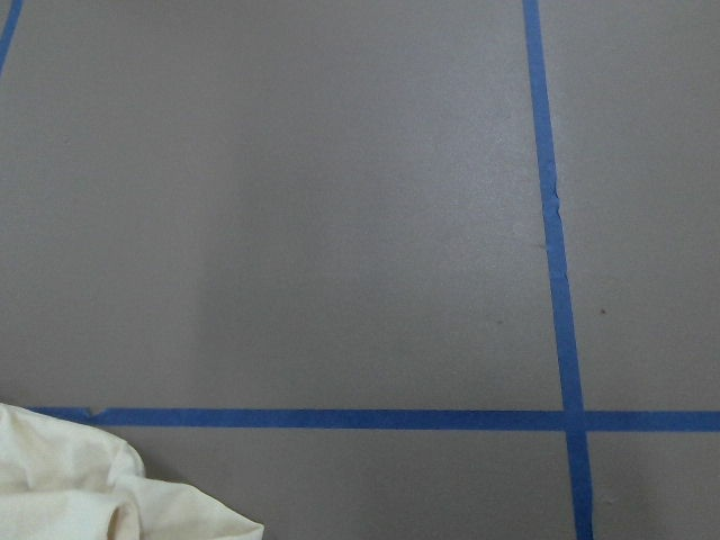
I need the depth offset of the point at (8, 324) relative to the point at (300, 448), please. (in centimetres) Digits only. Answer: 4.7
What's the z-distance of the point at (446, 489) from the camera (centimetres)? Digits only. Answer: 26.2
In this picture, how far from the camera is the point at (145, 389) (centimetres)? Digits only. Answer: 29.9
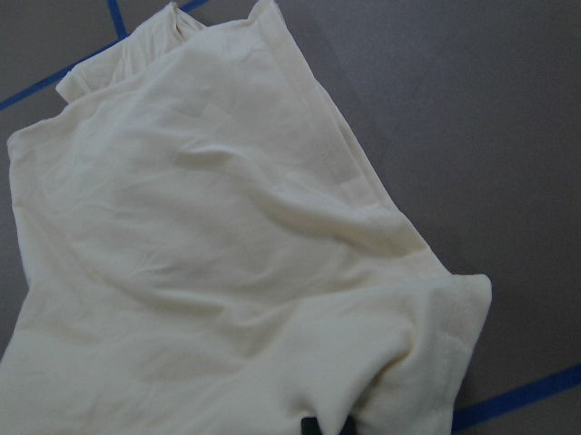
What's the z-distance of the point at (133, 368) from the camera (centimetres)? Digits only. Answer: 29.3
In this picture, how far from the camera is the point at (344, 140) (centimetres)? Digits only. Answer: 31.4
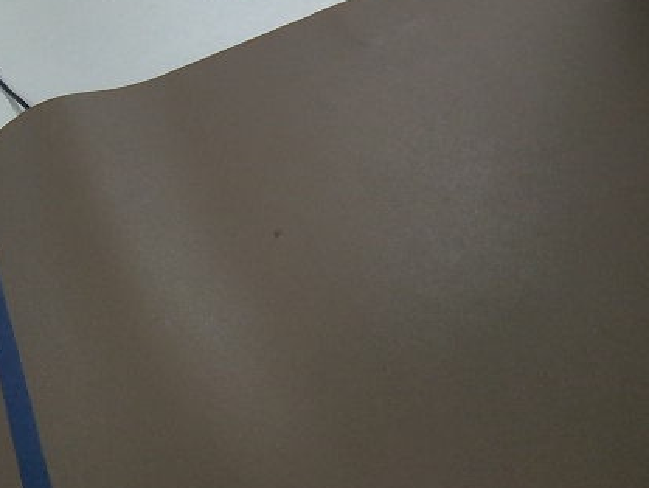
What's the z-distance of the point at (2, 78) from the camera (centimetres)? Digits only. Answer: 53.2
In this picture, how far from the camera is the point at (272, 372) (centimetres)? Digits only. Answer: 26.7
